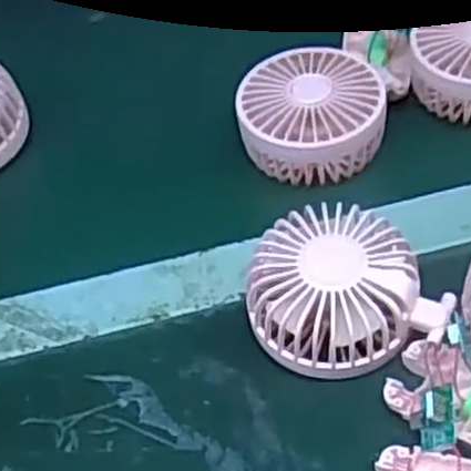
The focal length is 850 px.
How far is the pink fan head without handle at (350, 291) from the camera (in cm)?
42.6
